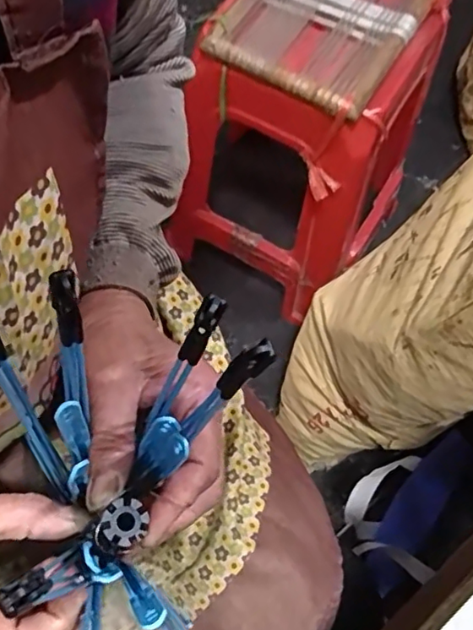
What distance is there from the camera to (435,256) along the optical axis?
61.4 cm

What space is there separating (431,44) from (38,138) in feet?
2.645

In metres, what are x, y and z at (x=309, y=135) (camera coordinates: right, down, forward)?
(0.099, -0.244, 0.828)

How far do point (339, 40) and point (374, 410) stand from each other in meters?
0.501

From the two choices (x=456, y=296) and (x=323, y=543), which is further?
(x=456, y=296)

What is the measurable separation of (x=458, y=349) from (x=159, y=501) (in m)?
0.352

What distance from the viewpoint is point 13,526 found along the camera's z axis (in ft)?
0.826

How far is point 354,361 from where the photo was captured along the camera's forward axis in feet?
2.335

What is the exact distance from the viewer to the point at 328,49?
0.823 metres

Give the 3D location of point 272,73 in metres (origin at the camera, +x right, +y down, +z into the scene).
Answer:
(0.044, -0.312, 0.786)

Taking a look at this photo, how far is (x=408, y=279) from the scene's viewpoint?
640mm

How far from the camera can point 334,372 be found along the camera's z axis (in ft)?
2.652

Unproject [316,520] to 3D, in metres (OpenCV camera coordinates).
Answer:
(0.062, 0.162, 0.435)

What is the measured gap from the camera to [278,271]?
3.533 ft

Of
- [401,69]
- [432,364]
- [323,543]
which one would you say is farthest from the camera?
[401,69]

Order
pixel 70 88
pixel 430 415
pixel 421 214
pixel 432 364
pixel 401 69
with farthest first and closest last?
pixel 401 69 > pixel 421 214 > pixel 430 415 > pixel 432 364 > pixel 70 88

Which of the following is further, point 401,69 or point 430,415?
point 401,69

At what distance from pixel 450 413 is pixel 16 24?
537mm

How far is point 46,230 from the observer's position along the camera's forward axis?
0.231m

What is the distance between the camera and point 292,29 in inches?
32.80

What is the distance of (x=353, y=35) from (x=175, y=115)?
1.777ft

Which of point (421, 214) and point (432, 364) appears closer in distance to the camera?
point (432, 364)

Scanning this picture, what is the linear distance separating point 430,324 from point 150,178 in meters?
0.296
